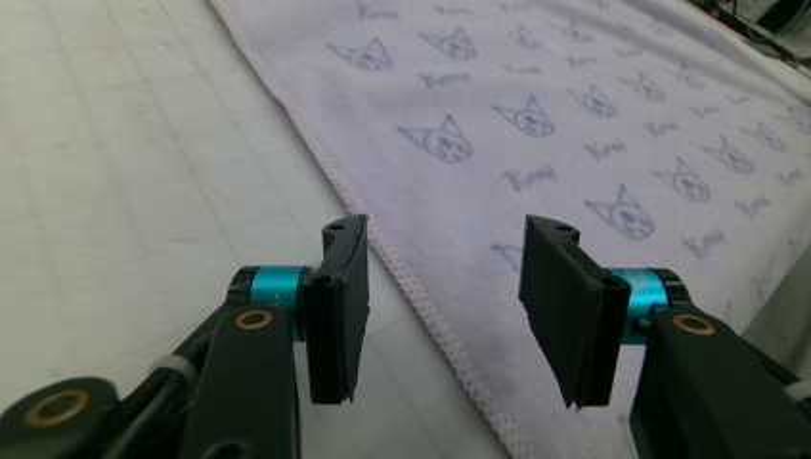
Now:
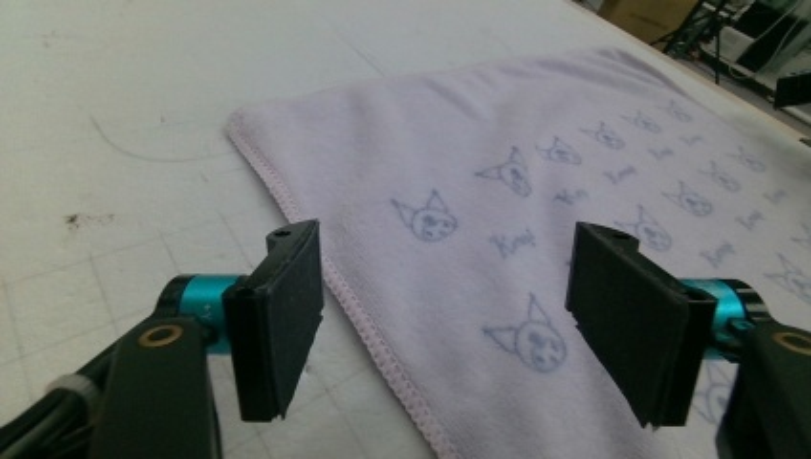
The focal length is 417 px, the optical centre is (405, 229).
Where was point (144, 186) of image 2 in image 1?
out of view
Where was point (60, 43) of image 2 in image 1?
out of view
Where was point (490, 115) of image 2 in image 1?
out of view
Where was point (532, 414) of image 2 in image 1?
[365, 117]
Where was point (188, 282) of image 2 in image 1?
on the gripper
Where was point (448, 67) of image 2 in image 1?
out of view
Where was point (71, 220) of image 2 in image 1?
out of view
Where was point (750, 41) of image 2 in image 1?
out of view
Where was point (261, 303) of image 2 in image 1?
on the gripper
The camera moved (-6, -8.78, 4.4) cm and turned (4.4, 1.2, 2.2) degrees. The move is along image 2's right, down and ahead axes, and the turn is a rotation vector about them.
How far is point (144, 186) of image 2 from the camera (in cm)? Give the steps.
Same point in image 1: out of view, so can't triangulate
Depth by eye ≈ 14.6 cm
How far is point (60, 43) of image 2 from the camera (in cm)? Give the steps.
Same point in image 1: out of view, so can't triangulate
Depth by eye ≈ 18.8 cm
